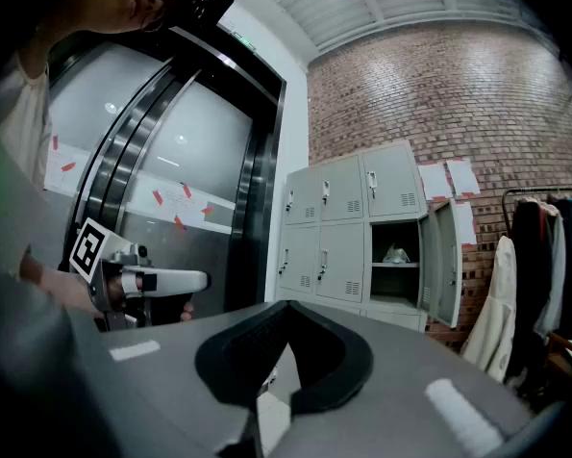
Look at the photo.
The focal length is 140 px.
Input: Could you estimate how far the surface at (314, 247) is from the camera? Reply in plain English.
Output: Estimated at 87.2 cm.
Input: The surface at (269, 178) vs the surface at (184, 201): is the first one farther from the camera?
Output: yes
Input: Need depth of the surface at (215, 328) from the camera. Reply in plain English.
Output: Roughly 6.0 cm.
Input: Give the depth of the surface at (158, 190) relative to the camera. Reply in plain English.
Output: Estimated at 65.8 cm.
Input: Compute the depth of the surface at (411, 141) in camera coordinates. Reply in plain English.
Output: Depth: 89.4 cm.
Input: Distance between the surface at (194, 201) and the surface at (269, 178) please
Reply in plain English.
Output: That's roughly 53.8 cm.
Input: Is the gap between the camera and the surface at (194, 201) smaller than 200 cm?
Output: yes
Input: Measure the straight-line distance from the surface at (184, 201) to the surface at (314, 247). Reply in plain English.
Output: I get 84.4 cm.
